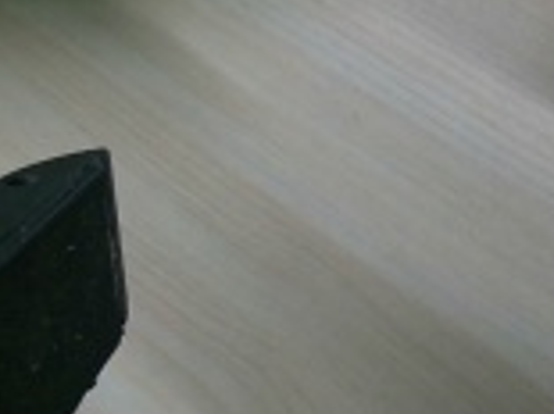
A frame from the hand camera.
Looking at point 8,269 and point 527,376, the camera sits closer to point 8,269.
The depth of point 166,144 is 0.165 meters.
The z-distance from the camera to point 134,187 is 0.164 meters.
From where the picture was taken, point 359,380 is about 0.145 meters away.
In camera coordinates, point 262,201 has a depth of 0.158 meters.
